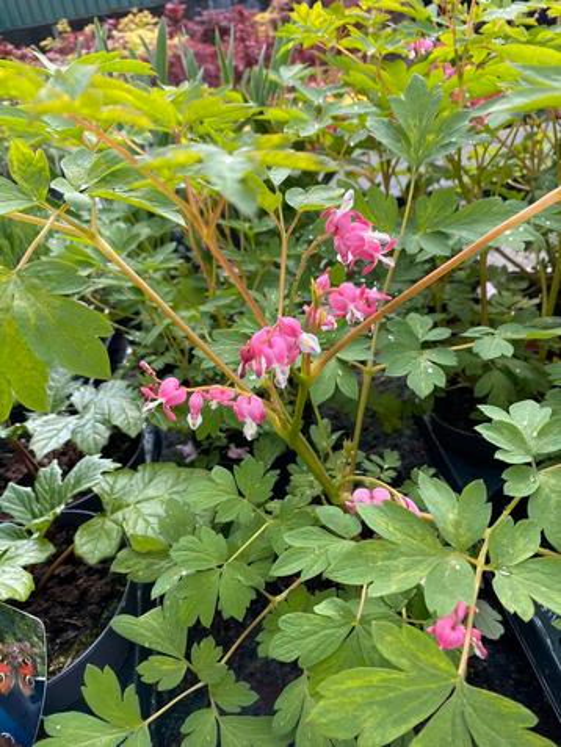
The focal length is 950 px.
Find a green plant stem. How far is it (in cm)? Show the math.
Pixel: (373, 340)
Endpoints: (348, 472), (414, 171)
Size in pixels = √((414 - 348)² + (472 - 171)²) = 308 px
Physical size ≈ 24.0 cm
Depth = focal length × physical size / size in pixels = 950 × 24.0 / 308 = 74.0 cm
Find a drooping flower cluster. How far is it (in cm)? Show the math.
Pixel: (199, 400)
Endpoints: (141, 387), (265, 417)
Size in pixels = √((265 - 141)² + (417 - 387)²) = 128 px
Physical size ≈ 8.4 cm
Depth = focal length × physical size / size in pixels = 950 × 8.4 / 128 = 62.3 cm
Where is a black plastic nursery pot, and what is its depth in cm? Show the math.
Pixel: (97, 649)
Endpoints: (79, 710), (93, 514)
Size in pixels = √((93 - 79)² + (710 - 514)²) = 196 px
Physical size ≈ 16.3 cm
Depth = focal length × physical size / size in pixels = 950 × 16.3 / 196 = 79.0 cm
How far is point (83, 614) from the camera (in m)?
0.843
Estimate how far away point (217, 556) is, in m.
0.666
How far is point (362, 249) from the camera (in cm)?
64.1
